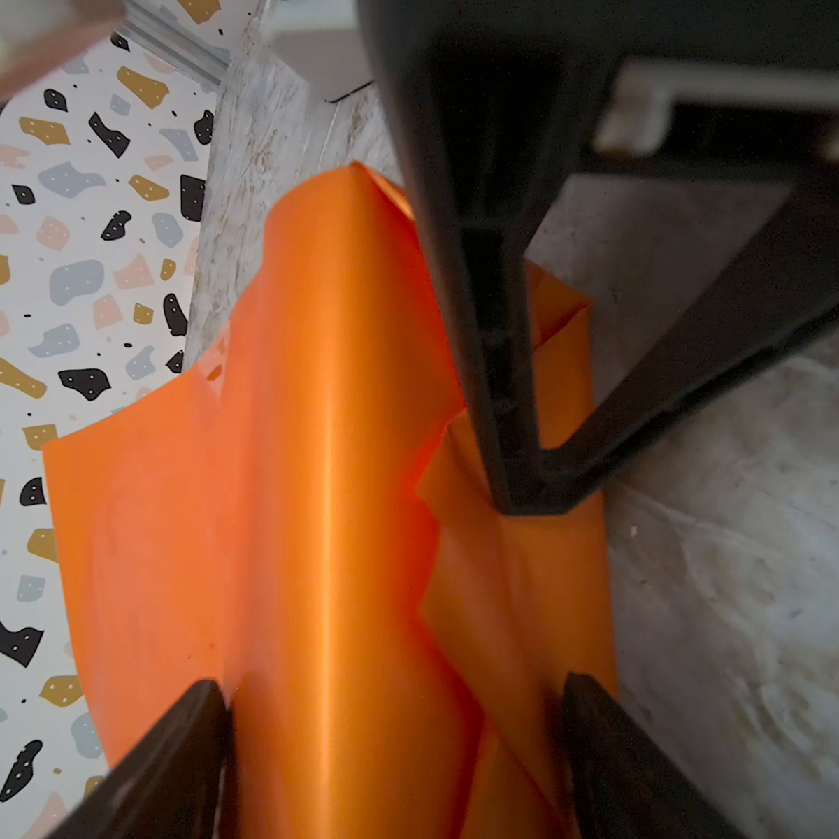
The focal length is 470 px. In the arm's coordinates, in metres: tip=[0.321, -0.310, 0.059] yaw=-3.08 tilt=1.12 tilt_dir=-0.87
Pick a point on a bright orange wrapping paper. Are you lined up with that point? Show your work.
Bright orange wrapping paper: at (288, 549)
Where the gripper would land if lowered straight down: (400, 703)
Gap right in the picture ≈ 0.012 m (measured in the arm's xy plane; from this camera angle, the point appears left of the landing spot)
Gap up in the picture ≈ 0.025 m
Picture right, in the arm's axes = (cos(yaw), sin(yaw)) = (cos(-3.08), sin(-3.08)) = (-0.998, -0.062)
Picture up, in the arm's axes = (-sin(yaw), cos(yaw)) = (0.062, -0.998)
Move = gap right × picture right + gap up × picture up = 0.012 × (-0.998, -0.062) + 0.025 × (0.062, -0.998) = (-0.010, -0.026) m
Target = tip + move = (0.321, -0.310) + (-0.010, -0.026) = (0.311, -0.336) m
Length of the move = √((-0.010)² + (-0.026)²) = 0.028 m
Lined up (within 0.02 m)? 0.028 ≥ 0.02, so no
